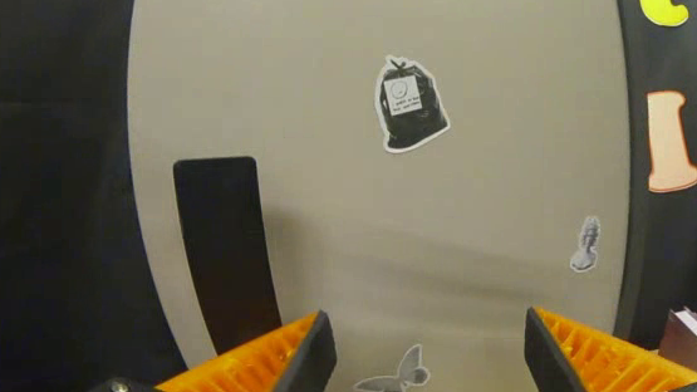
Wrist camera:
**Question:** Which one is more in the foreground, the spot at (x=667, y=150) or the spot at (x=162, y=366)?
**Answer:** spot at (x=667, y=150)

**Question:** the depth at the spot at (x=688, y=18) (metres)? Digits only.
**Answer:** 0.779

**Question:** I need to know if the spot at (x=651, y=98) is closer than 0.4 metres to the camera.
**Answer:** No

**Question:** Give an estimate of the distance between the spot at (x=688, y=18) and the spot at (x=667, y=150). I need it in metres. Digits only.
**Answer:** 0.484

